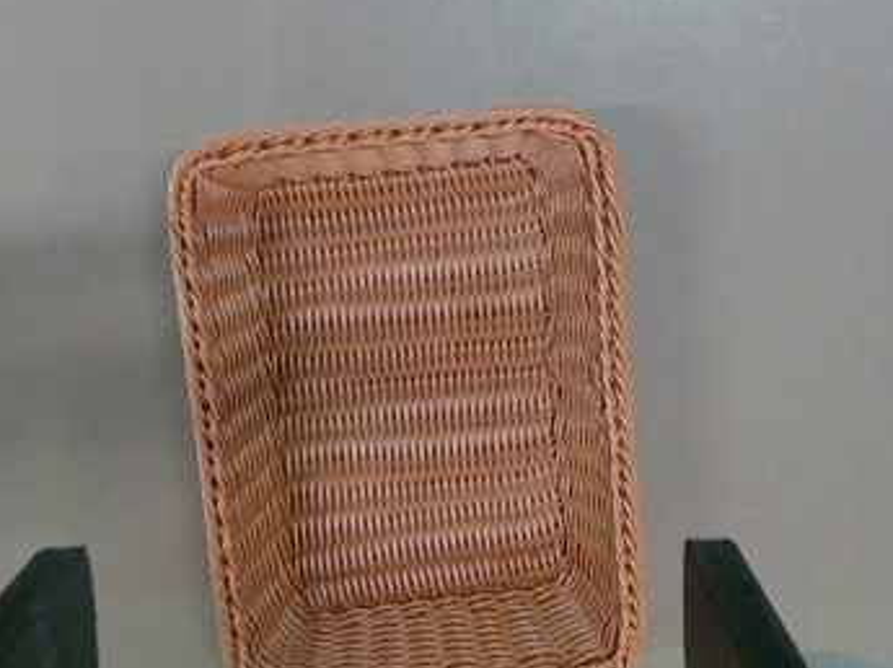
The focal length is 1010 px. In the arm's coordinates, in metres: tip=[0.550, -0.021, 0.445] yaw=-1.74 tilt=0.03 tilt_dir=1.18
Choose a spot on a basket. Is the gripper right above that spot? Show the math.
Basket: at (402, 283)
Going straight down, the gripper lands at: (452, 215)
Gap right in the picture ≈ -0.031 m
Gap up in the picture ≈ -0.041 m
Picture right, in the arm's axes = (cos(yaw), sin(yaw)) = (cos(-1.74), sin(-1.74)) = (-0.168, -0.986)
Picture up, in the arm's axes = (-sin(yaw), cos(yaw)) = (0.986, -0.168)
Move = gap right × picture right + gap up × picture up = -0.031 × (-0.168, -0.986) + (-0.041) × (0.986, -0.168) = (-0.035, 0.037) m
New position = tip + move = (0.550, -0.021) + (-0.035, 0.037) = (0.515, 0.016) m
Length of the move = √((-0.035)² + 0.037²) = 0.051 m
Lined up (within 0.02 m)? 0.051 ≥ 0.02, so no
